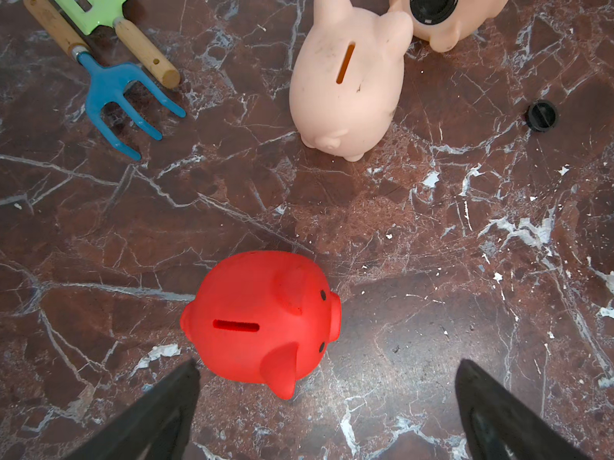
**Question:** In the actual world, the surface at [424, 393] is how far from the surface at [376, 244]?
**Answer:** approx 15.6 centimetres

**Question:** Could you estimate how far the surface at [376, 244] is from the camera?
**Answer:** I'd estimate 28.1 centimetres.

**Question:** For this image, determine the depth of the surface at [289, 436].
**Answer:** The surface at [289, 436] sits about 26.8 centimetres away.

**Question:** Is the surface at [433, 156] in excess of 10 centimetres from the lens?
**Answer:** Yes.

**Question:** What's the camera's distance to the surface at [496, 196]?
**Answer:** About 28.0 centimetres.

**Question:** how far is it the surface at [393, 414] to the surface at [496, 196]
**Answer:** The distance is about 25.1 centimetres.

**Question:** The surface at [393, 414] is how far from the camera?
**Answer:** Roughly 26.5 centimetres.

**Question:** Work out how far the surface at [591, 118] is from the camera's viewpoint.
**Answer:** It's about 28.3 centimetres away.

